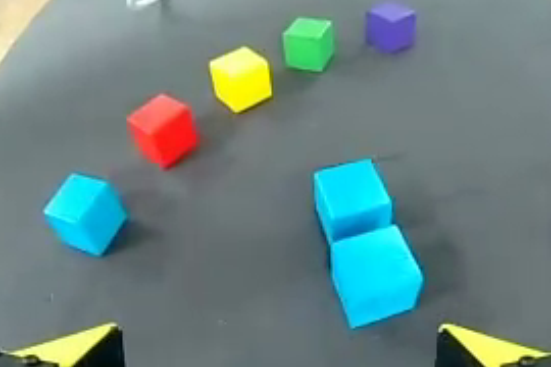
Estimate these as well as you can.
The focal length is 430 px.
**For my lab report, what is the width of the yellow cube @ column 243, row 82, in m? Tell me briefly.**
Around 0.042 meters across.

**From the camera's point of view, which is nearer: the blue cube @ column 374, row 268 or the red cube @ column 162, row 125? Answer in a sentence.**
The blue cube is closest.

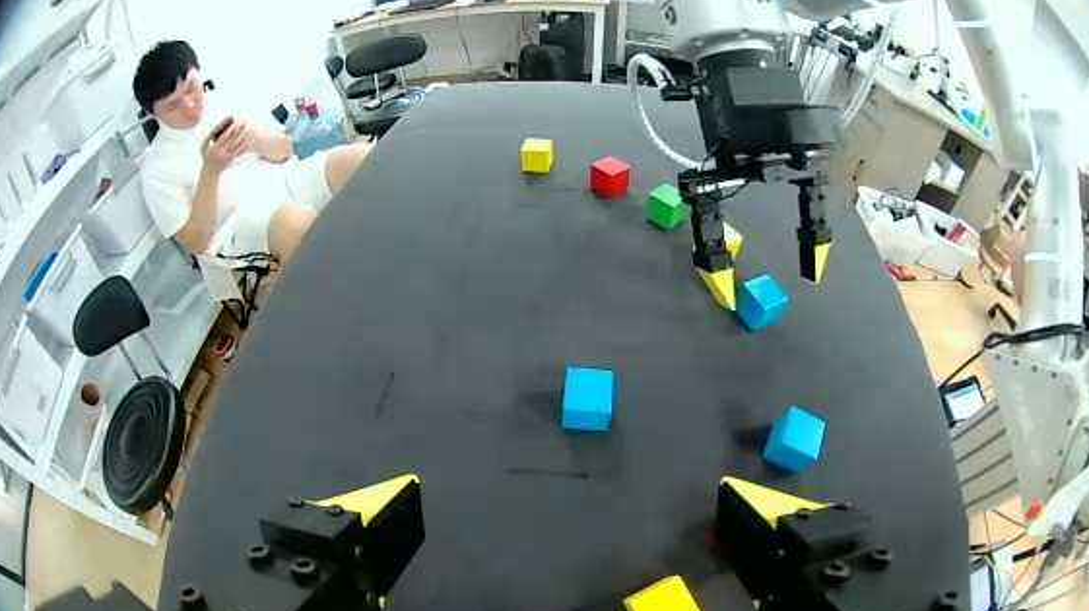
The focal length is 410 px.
**For my lab report, what is the width of the blue cube @ column 591, row 385, in m? Tell me briefly.**
Around 0.030 meters across.

**From the camera's point of view, which is nearer: the yellow cube @ column 662, row 608 or the blue cube @ column 591, row 385? Answer in a sentence.**
The yellow cube is closest.

